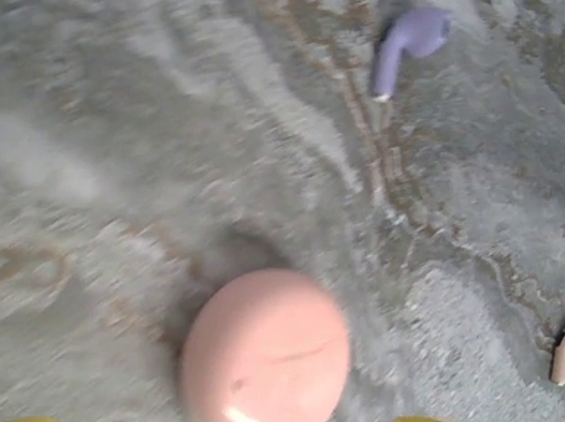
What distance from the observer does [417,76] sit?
20.0 cm

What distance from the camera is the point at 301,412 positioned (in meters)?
0.147

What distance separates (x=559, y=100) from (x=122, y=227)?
209 mm

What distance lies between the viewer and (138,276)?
0.451 ft

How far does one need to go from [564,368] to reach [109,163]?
0.238 m

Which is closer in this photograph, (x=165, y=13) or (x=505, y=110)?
(x=165, y=13)

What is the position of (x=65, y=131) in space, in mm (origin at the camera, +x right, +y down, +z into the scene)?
(-48, -18, 123)

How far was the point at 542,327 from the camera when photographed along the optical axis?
0.887 ft

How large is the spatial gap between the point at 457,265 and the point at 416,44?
0.085 metres

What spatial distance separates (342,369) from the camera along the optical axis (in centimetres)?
15.6

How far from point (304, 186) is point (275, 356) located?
5.3cm

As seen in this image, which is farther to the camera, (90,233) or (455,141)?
(455,141)

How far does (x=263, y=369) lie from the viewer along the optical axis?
0.450 ft

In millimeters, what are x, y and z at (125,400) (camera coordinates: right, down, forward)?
(-39, 47, 137)

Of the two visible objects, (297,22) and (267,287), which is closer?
(267,287)

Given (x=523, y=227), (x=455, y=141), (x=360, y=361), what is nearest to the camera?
(x=360, y=361)

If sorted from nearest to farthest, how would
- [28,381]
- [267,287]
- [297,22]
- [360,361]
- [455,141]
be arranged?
[28,381]
[267,287]
[297,22]
[360,361]
[455,141]

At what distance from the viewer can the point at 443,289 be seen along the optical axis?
0.220 m

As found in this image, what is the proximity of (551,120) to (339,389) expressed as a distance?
0.166 m

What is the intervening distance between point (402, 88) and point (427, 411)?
0.387 ft

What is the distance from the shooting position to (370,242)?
0.191 m

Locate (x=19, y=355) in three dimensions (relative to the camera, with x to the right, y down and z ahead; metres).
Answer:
(-0.057, 0.032, 0.119)

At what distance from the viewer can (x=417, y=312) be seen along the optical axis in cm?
21.0
